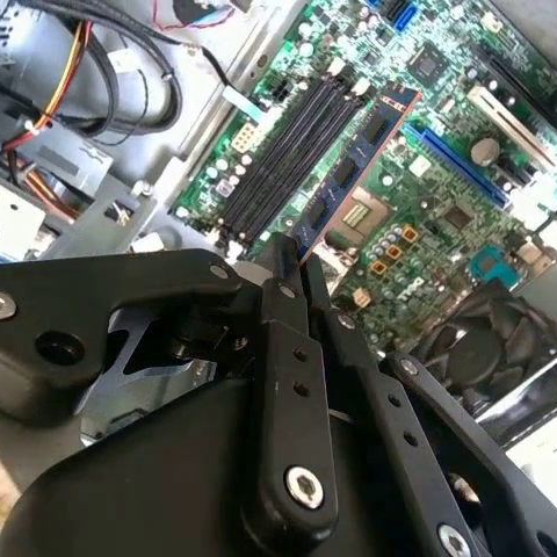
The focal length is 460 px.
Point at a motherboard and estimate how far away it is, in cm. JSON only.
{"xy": [497, 145], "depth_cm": 32.9}
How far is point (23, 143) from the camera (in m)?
0.293
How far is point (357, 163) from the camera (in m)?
0.145
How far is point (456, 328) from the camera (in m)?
0.337
